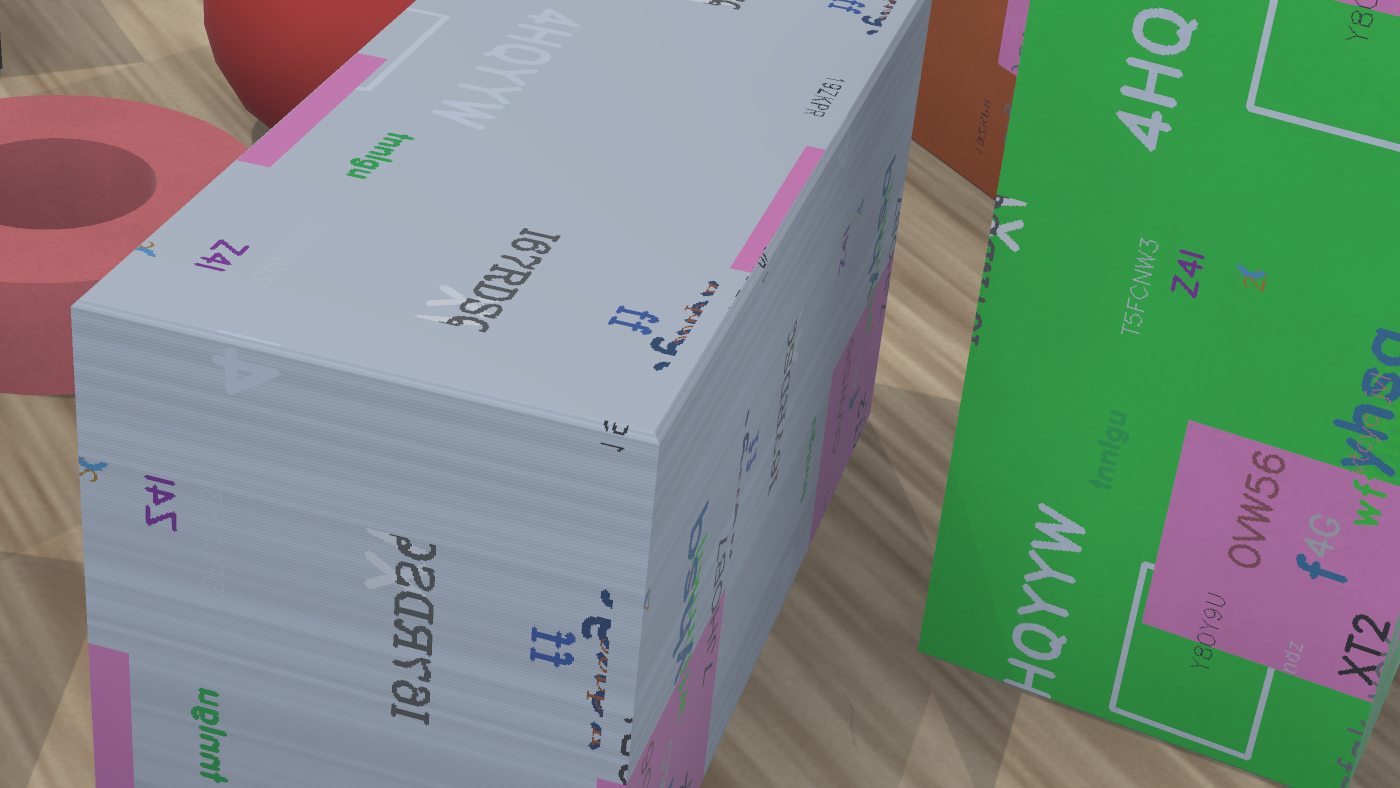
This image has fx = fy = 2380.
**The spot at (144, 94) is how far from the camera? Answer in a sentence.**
Measured from the camera, the spot at (144, 94) is 17.6 inches away.

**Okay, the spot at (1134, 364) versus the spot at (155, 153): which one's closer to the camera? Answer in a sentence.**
Of the spot at (155, 153) and the spot at (1134, 364), the one nearer the lens is the spot at (1134, 364).

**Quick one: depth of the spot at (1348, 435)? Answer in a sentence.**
In camera coordinates, the spot at (1348, 435) has a depth of 10.9 inches.

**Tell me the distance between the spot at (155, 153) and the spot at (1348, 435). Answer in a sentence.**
distance from the spot at (155, 153) to the spot at (1348, 435) is roughly 7.9 inches

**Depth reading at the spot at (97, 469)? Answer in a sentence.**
As far as I can tell, the spot at (97, 469) is 9.7 inches from the camera.

